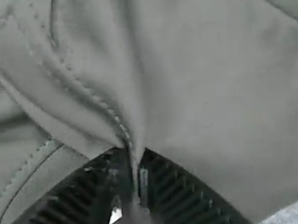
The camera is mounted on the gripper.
Determine the distance from the spot at pixel (173, 123) to the shirt seen at (228, 76). Report lengths in mm. No need to be exact.
Answer:
Looks like 25 millimeters.
i need the depth for the shirt seen at (228, 76)
Report lengths in mm. No need to be exact.
Answer:
Somewhere near 130 millimeters.
Tell me how far into the scene the spot at pixel (280, 91) sits, measured from the camera. Report lengths in mm. No need to be exact.
Answer:
Around 135 millimeters.
